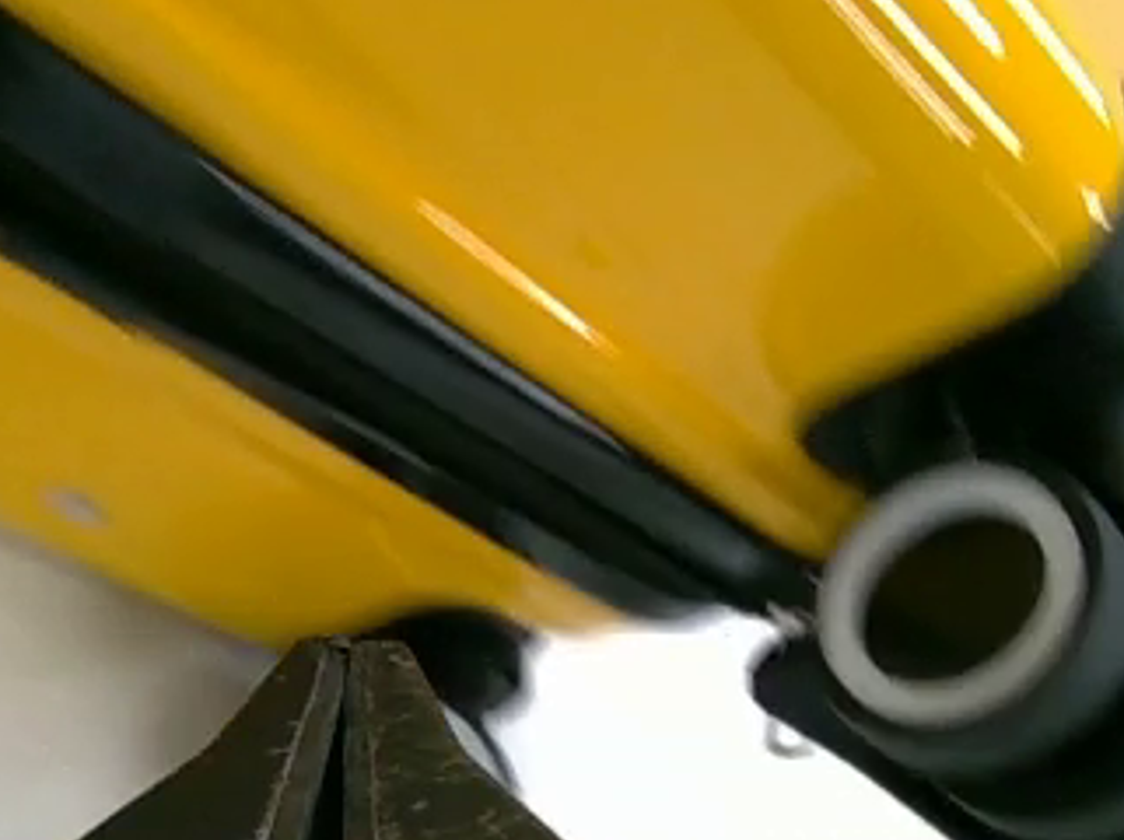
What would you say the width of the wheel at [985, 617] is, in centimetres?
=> It's about 5.6 cm across.
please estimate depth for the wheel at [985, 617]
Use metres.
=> About 0.242 m from the camera.
